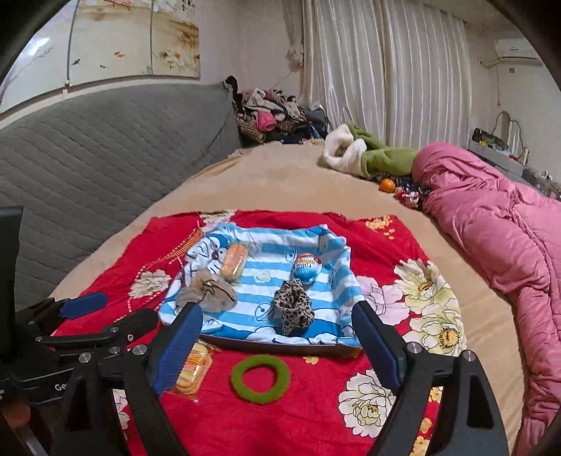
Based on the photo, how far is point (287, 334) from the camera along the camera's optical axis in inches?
11.70

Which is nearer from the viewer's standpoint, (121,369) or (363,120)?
(121,369)

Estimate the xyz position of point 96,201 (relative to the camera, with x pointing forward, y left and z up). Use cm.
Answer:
(54.9, 64.4, 15.5)

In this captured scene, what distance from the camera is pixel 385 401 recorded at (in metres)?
0.20

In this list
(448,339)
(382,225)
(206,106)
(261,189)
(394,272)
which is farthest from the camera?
(206,106)

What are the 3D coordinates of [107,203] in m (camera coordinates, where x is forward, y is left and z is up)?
(0.594, 0.629, 0.153)

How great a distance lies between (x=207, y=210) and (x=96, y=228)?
42.7 centimetres

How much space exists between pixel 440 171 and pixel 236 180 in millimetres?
812

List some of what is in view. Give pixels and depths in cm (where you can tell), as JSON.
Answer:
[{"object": "pack", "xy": [195, 370], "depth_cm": 24.4}, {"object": "green ring", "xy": [260, 378]}]

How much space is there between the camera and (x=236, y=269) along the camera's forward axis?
0.40 m

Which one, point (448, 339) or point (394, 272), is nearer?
point (448, 339)

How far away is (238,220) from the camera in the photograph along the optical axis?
0.58 meters

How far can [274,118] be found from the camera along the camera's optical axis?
1565mm

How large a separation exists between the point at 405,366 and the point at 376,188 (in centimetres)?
84.4

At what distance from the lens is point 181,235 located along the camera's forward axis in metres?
0.54

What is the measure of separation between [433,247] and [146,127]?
1.18 metres

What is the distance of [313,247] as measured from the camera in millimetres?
436

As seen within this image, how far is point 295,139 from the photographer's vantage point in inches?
64.86
